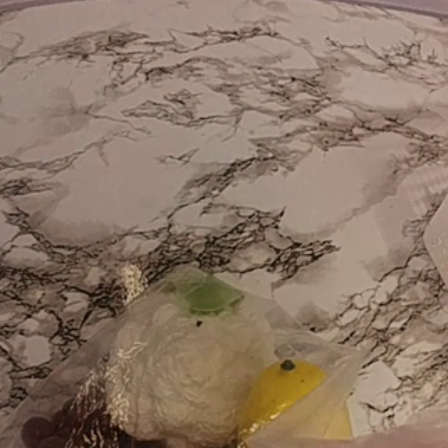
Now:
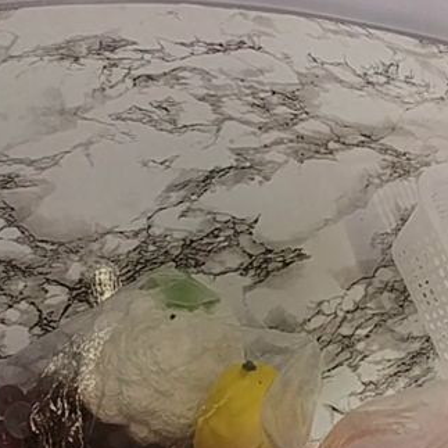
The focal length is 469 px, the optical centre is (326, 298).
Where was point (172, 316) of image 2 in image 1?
[199, 323]
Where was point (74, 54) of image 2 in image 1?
[82, 51]
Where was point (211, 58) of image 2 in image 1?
[226, 47]
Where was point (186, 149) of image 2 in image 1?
[205, 142]
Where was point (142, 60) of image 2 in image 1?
[153, 53]
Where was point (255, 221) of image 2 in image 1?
[281, 214]
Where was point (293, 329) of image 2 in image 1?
[325, 325]
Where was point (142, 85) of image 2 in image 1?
[155, 78]
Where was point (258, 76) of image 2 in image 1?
[276, 63]
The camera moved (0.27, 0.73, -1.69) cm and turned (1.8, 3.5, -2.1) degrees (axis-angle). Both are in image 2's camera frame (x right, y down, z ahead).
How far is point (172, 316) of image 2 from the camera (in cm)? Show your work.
Same point in image 1: (199, 323)
Lens distortion: too large to triangulate
Depth: about 31.2 cm
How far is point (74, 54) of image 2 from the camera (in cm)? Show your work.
Same point in image 1: (82, 51)
Lens distortion: too large to triangulate
Depth: about 35.7 cm
